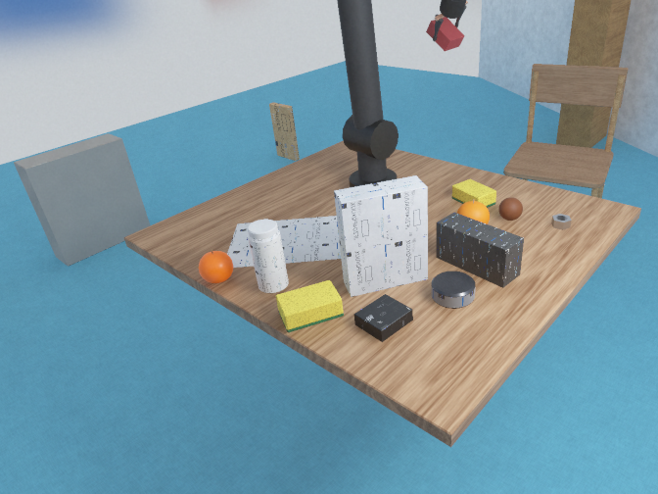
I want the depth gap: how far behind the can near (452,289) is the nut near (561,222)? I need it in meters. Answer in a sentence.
The front-to-back separation from the can near (452,289) back to the nut near (561,222) is 0.198 metres.
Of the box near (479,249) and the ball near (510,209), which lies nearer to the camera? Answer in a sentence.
Of the box near (479,249) and the ball near (510,209), the lower depth value goes to the box.
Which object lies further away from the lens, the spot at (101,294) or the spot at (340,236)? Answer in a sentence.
Of the spot at (101,294) and the spot at (340,236), the camera is farther from the spot at (101,294).
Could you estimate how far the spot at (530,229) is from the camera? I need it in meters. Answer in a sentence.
The spot at (530,229) is at a depth of 1.186 metres.
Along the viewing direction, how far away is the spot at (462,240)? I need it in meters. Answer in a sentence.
Looking through the camera, the spot at (462,240) is about 1.042 metres away.
